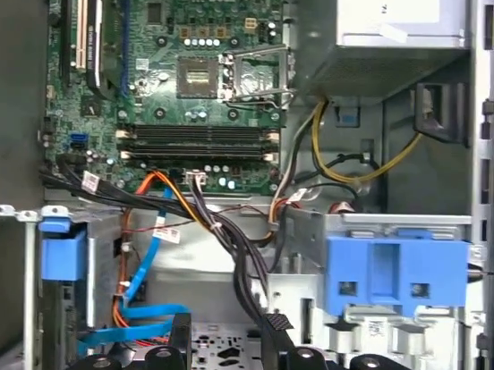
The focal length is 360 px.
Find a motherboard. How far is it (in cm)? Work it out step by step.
Location: (168, 63)
Edge pixels: (47, 84), (287, 84)
Size in the image = 287 - 47 = 240 px
Real size ≈ 24.7 cm
Depth = focal length · real size / size in the image = 360 · 24.7 / 240 = 37.0 cm
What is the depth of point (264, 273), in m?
0.286
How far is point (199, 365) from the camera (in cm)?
31.0
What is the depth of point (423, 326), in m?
0.218
